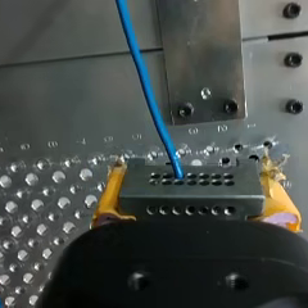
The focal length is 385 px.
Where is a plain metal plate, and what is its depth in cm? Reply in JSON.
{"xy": [198, 58], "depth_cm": 26.0}
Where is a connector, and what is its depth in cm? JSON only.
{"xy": [189, 189], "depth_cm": 11.5}
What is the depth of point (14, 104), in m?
0.269
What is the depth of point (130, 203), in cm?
11.3
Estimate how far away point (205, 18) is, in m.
0.259
